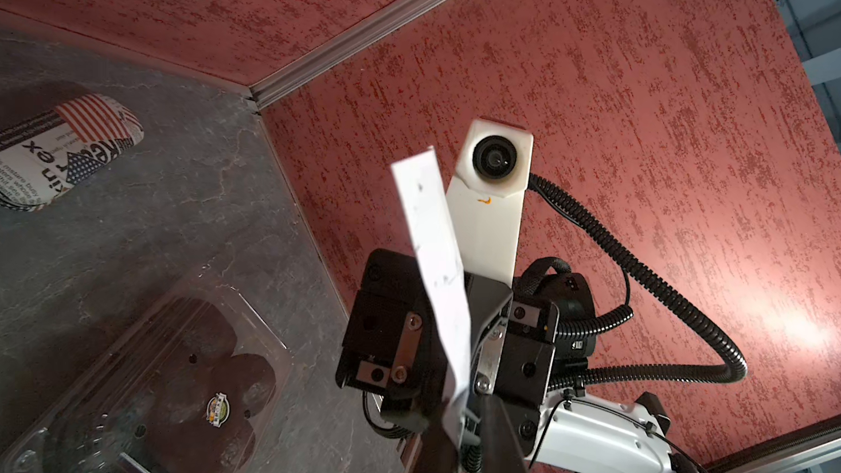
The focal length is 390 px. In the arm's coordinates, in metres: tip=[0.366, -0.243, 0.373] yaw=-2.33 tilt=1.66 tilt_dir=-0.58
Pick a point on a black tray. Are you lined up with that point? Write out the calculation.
Black tray: pixel (179, 394)
Spot straight below the gripper: below the image
Offset right in the image ~ 0.026 m
Offset up in the image ~ 0.182 m
Image right, in the arm's axes = (cos(yaw), sin(yaw)) = (cos(-2.33), sin(-2.33)) = (-0.688, -0.725)
Image up, in the arm's axes = (-sin(yaw), cos(yaw)) = (0.725, -0.688)
Move = offset right * image right + offset up * image up = 0.026 * (-0.688, -0.725) + 0.182 * (0.725, -0.688) = (0.114, -0.144) m
Target = tip + move = (0.366, -0.243) + (0.114, -0.144) = (0.480, -0.387) m
Distance to move = sqrt(0.114**2 + (-0.144)**2) = 0.184 m
Lined up (within 0.02 m)? 0.184 >= 0.02, so no
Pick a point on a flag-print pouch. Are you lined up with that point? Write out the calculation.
Flag-print pouch: pixel (50, 152)
Spot straight below the gripper: below the image
Offset right in the image ~ -0.187 m
Offset up in the image ~ 0.254 m
Image right, in the arm's axes = (cos(yaw), sin(yaw)) = (cos(-2.33), sin(-2.33)) = (-0.688, -0.725)
Image up, in the arm's axes = (-sin(yaw), cos(yaw)) = (0.725, -0.688)
Move = offset right * image right + offset up * image up = -0.187 * (-0.688, -0.725) + 0.254 * (0.725, -0.688) = (0.313, -0.039) m
Target = tip + move = (0.366, -0.243) + (0.313, -0.039) = (0.679, -0.282) m
Distance to move = sqrt(0.313**2 + (-0.039)**2) = 0.315 m
Lined up (within 0.02 m)? 0.315 >= 0.02, so no
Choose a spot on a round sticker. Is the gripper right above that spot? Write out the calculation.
Round sticker: pixel (216, 407)
Spot straight below the gripper: below the image
Offset right in the image ~ 0.055 m
Offset up in the image ~ 0.196 m
Image right, in the arm's axes = (cos(yaw), sin(yaw)) = (cos(-2.33), sin(-2.33)) = (-0.688, -0.725)
Image up, in the arm's axes = (-sin(yaw), cos(yaw)) = (0.725, -0.688)
Move = offset right * image right + offset up * image up = 0.055 * (-0.688, -0.725) + 0.196 * (0.725, -0.688) = (0.104, -0.175) m
Target = tip + move = (0.366, -0.243) + (0.104, -0.175) = (0.470, -0.418) m
Distance to move = sqrt(0.104**2 + (-0.175)**2) = 0.204 m
Lined up (within 0.02 m)? 0.204 >= 0.02, so no
